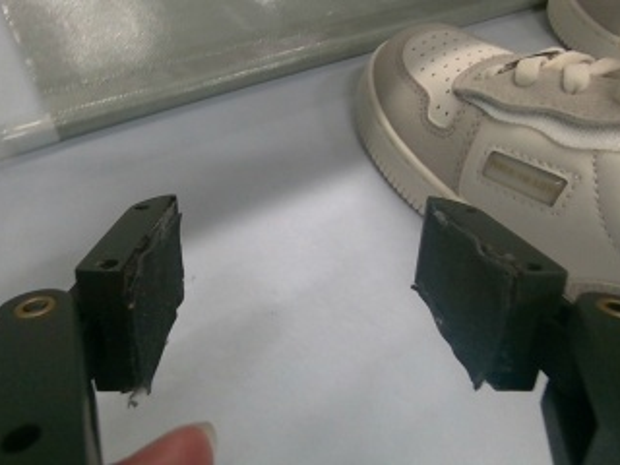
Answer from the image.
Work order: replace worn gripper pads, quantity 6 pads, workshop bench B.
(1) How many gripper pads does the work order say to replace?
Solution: The work order says to replace 6 pads.
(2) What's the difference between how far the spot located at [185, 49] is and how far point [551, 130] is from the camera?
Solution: 0.07 m
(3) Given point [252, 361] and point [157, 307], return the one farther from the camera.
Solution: Point [252, 361]
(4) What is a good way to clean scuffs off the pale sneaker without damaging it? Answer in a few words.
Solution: Wipe gently with a damp cloth.
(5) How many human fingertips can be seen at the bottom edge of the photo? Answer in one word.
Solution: One
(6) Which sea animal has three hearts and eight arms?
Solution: The octopus has three hearts and eight arms.
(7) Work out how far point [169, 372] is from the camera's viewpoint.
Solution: 0.12 m
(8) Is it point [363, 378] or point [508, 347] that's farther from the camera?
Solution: Point [363, 378]
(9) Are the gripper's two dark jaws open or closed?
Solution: The gripper's jaws are open, with a wide gap between them.
